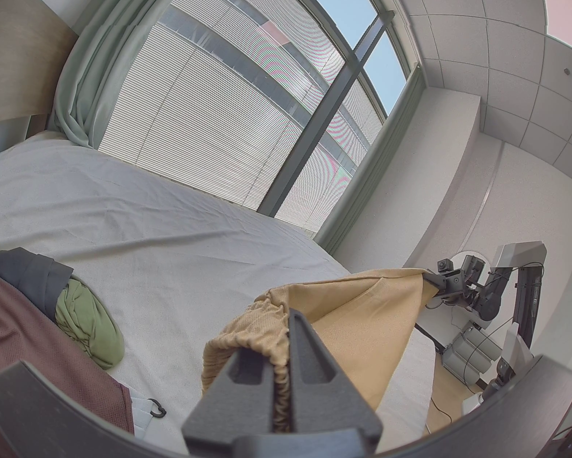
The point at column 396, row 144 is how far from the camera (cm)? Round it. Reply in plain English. In this image, the depth of the point at column 396, row 144 is roughly 201 centimetres.
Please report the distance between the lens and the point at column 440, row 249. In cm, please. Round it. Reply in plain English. Looking through the camera, the point at column 440, row 249 is about 211 centimetres away.
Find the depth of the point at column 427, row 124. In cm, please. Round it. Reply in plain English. From the viewpoint of this photo, the point at column 427, row 124 is 184 centimetres away.
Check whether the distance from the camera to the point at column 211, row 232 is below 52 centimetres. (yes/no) No.
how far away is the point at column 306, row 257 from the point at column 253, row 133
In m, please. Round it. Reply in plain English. As the crow flies, the point at column 253, row 133 to the point at column 306, row 257 is 0.92 metres.
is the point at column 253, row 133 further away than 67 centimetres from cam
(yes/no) Yes.
